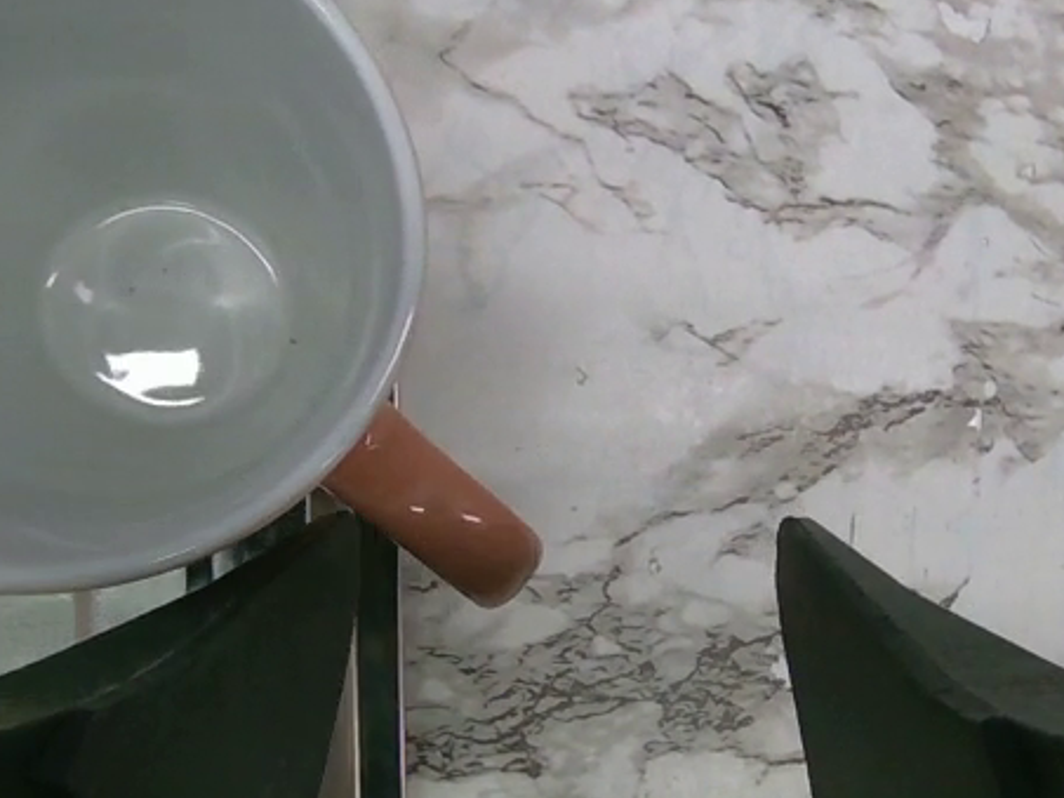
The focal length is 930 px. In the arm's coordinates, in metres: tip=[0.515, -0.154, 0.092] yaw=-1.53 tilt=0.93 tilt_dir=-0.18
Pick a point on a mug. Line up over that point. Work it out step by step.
Mug: at (137, 198)
Spot straight below the gripper: (493, 508)
Offset right in the picture ≈ -0.068 m
Offset up in the picture ≈ 0.057 m
Picture right, in the arm's axes = (cos(yaw), sin(yaw)) = (cos(-1.53), sin(-1.53)) = (0.041, -0.999)
Picture up, in the arm's axes = (-sin(yaw), cos(yaw)) = (0.999, 0.041)
Move = offset right × picture right + offset up × picture up = -0.068 × (0.041, -0.999) + 0.057 × (0.999, 0.041) = (0.054, 0.070) m
New position = tip + move = (0.515, -0.154) + (0.054, 0.070) = (0.569, -0.084) m
Distance to move = √(0.054² + 0.070²) = 0.088 m
Lined up already (within 0.02 m)? 0.088 ≥ 0.02, so no
